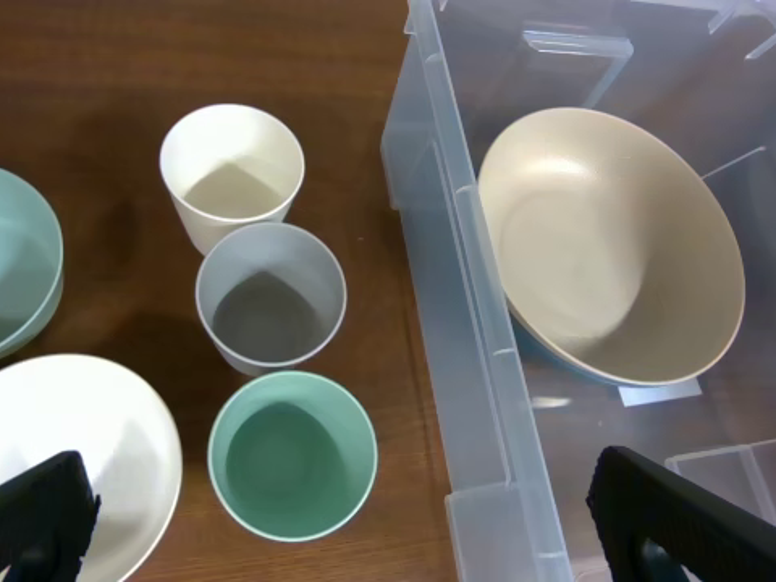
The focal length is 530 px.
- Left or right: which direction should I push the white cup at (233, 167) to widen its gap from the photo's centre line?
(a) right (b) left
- b
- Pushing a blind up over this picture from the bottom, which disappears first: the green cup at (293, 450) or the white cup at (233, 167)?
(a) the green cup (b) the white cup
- a
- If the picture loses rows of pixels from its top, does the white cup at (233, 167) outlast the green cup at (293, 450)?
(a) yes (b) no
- b
